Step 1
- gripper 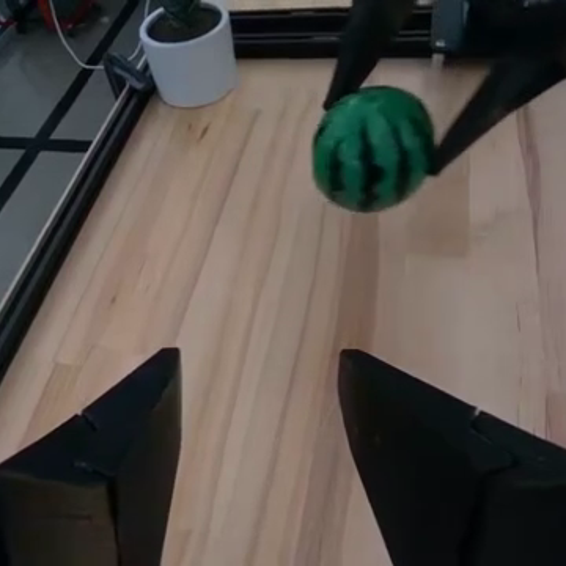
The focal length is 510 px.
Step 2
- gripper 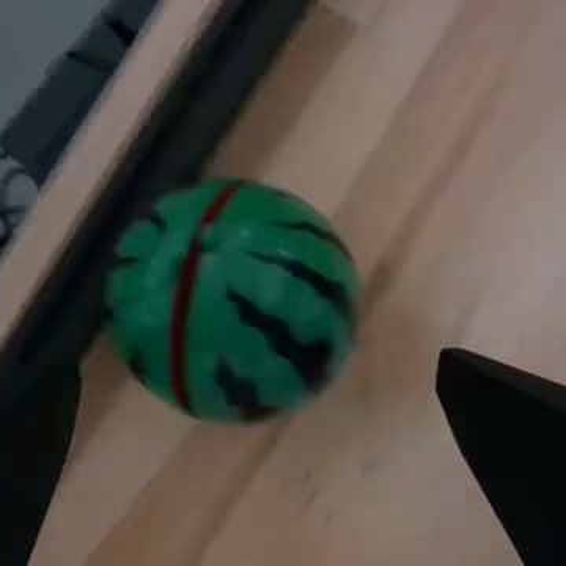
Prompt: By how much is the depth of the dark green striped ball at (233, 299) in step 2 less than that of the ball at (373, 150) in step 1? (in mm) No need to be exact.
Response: 123 mm

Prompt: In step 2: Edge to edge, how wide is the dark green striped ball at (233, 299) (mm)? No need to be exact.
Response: roughly 56 mm

